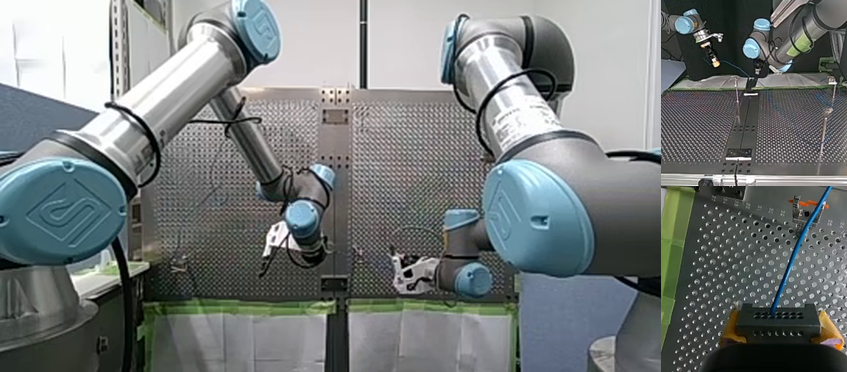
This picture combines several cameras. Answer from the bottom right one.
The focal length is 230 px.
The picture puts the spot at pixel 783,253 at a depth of 39.3 cm.
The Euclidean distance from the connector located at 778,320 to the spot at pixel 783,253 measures 28.6 cm.
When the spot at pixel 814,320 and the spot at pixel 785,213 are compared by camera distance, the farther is the spot at pixel 785,213.
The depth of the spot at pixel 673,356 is 42.9 cm.
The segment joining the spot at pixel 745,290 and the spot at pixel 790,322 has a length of 29.2 cm.
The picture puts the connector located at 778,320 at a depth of 11.7 cm.
